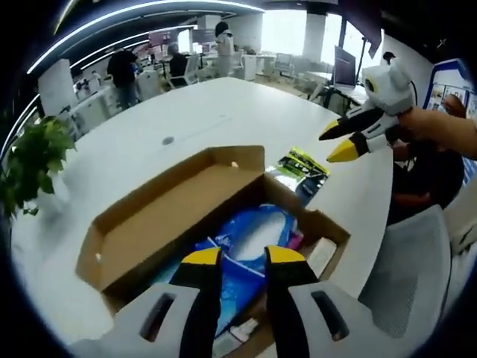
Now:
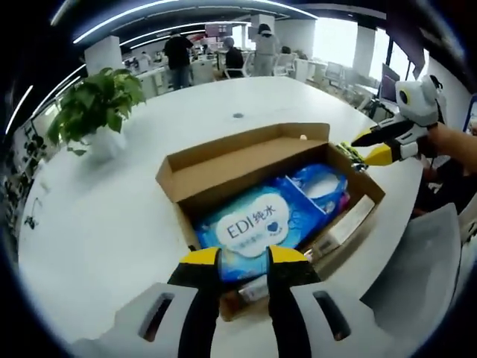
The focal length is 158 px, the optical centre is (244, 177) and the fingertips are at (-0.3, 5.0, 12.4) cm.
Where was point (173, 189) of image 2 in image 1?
[100, 270]
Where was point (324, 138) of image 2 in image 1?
[259, 166]
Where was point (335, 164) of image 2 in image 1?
[278, 201]
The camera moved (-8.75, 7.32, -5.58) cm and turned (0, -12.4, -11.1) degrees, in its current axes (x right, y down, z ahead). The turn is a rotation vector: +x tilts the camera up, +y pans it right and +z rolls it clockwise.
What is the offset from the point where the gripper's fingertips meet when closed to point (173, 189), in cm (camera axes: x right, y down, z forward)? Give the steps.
Same point in image 1: (100, 270)
Lens distortion: too large to triangulate
Depth ~ 22.0 cm
Right of the camera ~ -10.7 cm
Down from the camera ~ 1.8 cm
From the fingertips = (right, down, depth) - fingertips = (-10.7, 1.8, 22.0) - (-0.3, 5.0, 12.4) = (-10.4, -3.2, 9.6) cm
Between the fingers? no
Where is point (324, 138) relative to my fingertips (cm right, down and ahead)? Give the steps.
Same point in image 1: (259, 166)
Lens distortion: too large to triangulate
Depth ~ 28.5 cm
Right of the camera ~ 16.4 cm
Down from the camera ~ -8.0 cm
From the fingertips = (right, down, depth) - fingertips = (16.4, -8.0, 28.5) - (-0.3, 5.0, 12.4) = (16.7, -13.0, 16.1) cm
Between the fingers? no
